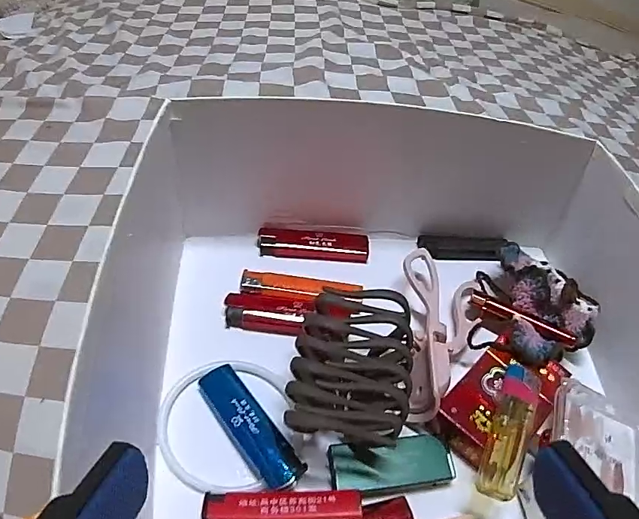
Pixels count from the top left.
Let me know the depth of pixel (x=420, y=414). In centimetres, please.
24.4 centimetres
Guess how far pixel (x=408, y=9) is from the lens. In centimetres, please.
80.3 centimetres
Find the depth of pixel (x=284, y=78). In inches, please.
20.4 inches
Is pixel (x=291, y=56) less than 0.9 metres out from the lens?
yes
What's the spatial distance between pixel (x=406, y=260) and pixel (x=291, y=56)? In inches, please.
15.5 inches
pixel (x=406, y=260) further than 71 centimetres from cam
no
